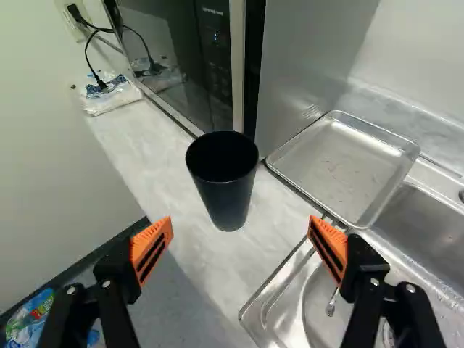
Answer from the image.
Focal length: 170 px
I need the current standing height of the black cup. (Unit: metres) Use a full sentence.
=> The black cup rises 0.17 metres from the counter.
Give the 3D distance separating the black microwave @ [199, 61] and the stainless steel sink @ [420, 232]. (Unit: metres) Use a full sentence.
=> The segment joining the black microwave @ [199, 61] and the stainless steel sink @ [420, 232] has a length of 0.61 metres.
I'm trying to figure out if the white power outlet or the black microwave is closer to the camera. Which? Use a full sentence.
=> Of the white power outlet and the black microwave, the shallower in depth is the black microwave.
